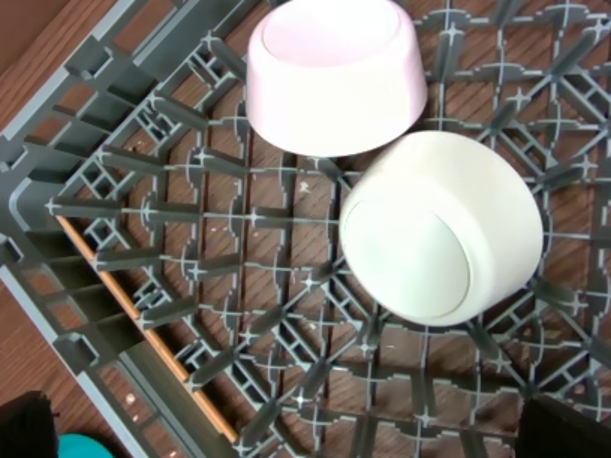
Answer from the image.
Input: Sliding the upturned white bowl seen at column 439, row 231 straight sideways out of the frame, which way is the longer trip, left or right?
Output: Left
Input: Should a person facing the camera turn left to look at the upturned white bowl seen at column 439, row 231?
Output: Yes
